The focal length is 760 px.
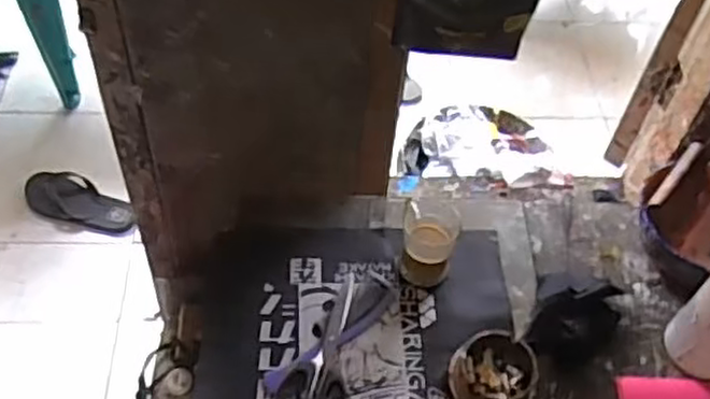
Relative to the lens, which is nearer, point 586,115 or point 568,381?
point 568,381

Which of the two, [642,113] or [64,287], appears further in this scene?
[64,287]

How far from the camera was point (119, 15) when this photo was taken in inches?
33.81

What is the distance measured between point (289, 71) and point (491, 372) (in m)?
0.41

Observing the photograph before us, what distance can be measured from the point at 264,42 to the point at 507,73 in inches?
55.83

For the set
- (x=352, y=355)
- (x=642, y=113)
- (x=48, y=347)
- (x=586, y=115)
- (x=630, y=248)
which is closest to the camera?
(x=352, y=355)

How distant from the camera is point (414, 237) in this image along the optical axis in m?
0.89

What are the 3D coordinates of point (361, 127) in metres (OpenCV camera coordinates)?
(0.009, -0.092, 0.963)

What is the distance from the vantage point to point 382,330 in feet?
2.94

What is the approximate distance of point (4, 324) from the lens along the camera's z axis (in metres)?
1.60

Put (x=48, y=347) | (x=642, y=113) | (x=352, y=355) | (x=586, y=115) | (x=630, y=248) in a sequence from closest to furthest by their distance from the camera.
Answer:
1. (x=352, y=355)
2. (x=630, y=248)
3. (x=642, y=113)
4. (x=48, y=347)
5. (x=586, y=115)

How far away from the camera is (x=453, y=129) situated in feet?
4.90

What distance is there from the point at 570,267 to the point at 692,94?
0.957 ft

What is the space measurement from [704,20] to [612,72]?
1.08 metres

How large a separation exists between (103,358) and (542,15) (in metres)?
1.54

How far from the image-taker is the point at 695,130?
1.02 metres

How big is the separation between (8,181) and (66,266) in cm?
29.0

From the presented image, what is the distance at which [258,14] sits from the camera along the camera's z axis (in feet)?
2.76

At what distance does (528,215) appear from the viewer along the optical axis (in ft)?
3.35

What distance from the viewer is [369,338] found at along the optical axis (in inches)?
34.93

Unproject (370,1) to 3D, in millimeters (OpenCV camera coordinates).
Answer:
(17, -216, 829)

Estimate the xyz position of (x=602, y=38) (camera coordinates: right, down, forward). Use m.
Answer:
(0.705, -0.459, 2.156)

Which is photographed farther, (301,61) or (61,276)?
(61,276)
